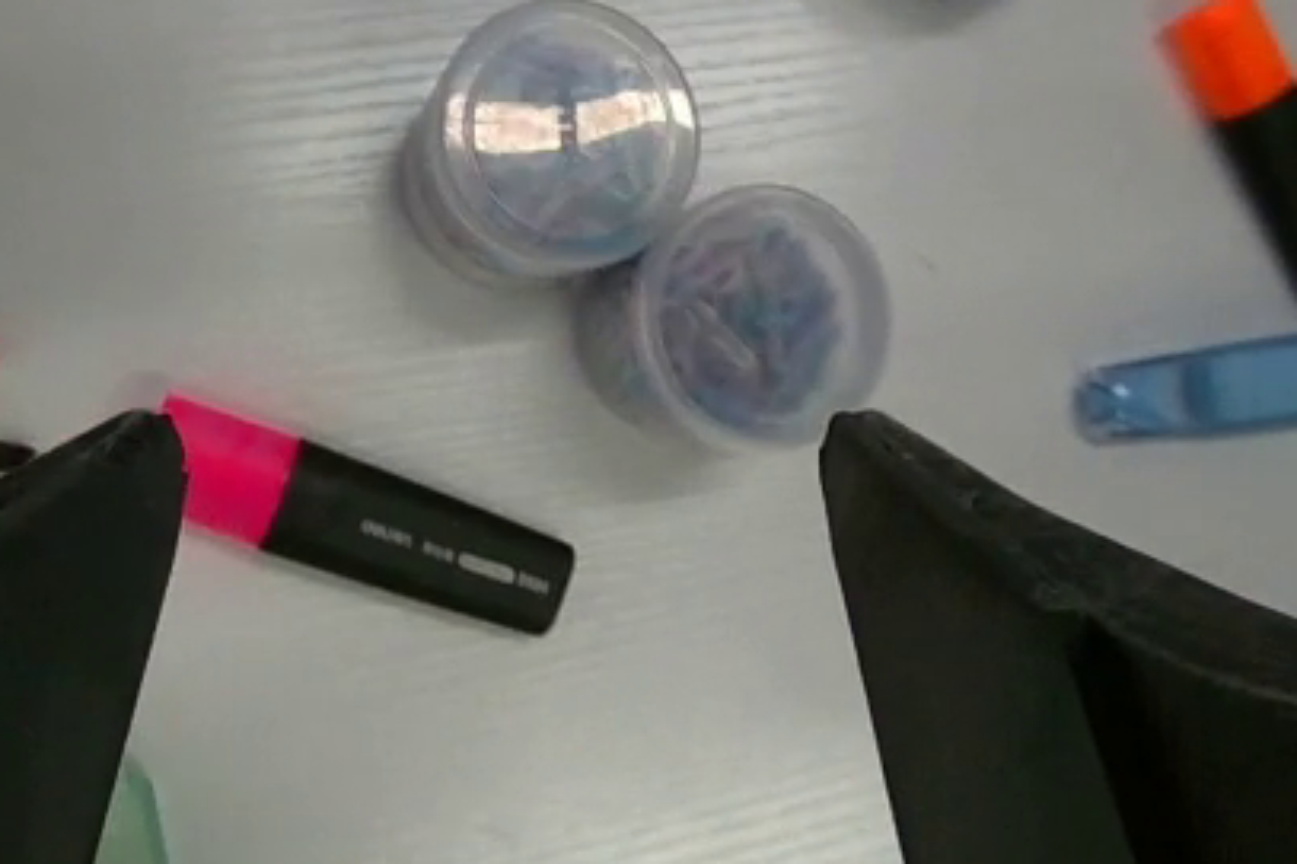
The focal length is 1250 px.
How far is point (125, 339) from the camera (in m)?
0.290
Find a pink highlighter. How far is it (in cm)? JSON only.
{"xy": [272, 489], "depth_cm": 28.0}
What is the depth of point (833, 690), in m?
0.327
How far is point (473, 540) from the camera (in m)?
0.295
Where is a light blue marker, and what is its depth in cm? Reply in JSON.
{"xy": [1292, 377], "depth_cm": 35.6}
